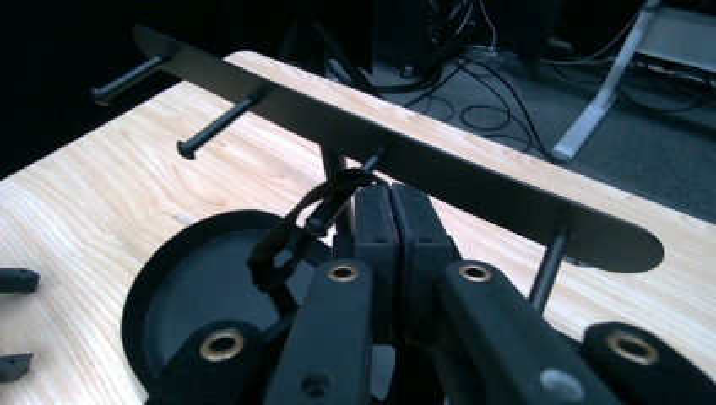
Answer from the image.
<question>What depth does the camera see the surface at (466, 286) at? (Unit: meters)</question>
<answer>0.067 meters</answer>
<question>Report the depth value at the surface at (107, 46). (Unit: meters)</question>
<answer>0.824 meters</answer>
<question>When you look at this photo, can you tell me which of the two, the surface at (98, 267) or the surface at (429, 120), is positioned farther away from the camera that took it?</question>
<answer>the surface at (429, 120)</answer>
<question>depth of the surface at (174, 53)
(Unit: meters)</question>
<answer>0.179 meters</answer>
<question>which is nearer, the surface at (661, 124) or the surface at (669, 26)</question>
<answer>the surface at (669, 26)</answer>
